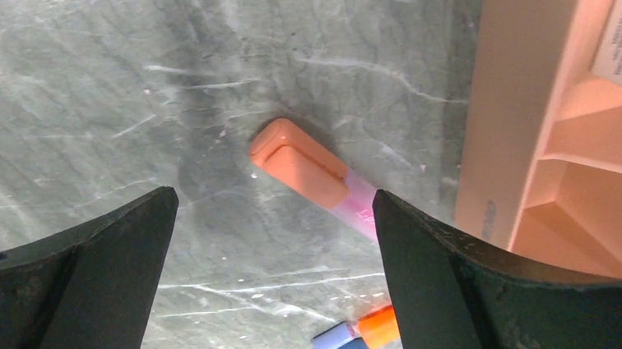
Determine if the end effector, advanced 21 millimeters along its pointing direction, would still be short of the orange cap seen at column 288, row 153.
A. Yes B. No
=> B. No
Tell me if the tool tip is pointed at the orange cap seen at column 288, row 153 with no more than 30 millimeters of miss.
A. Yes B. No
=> A. Yes
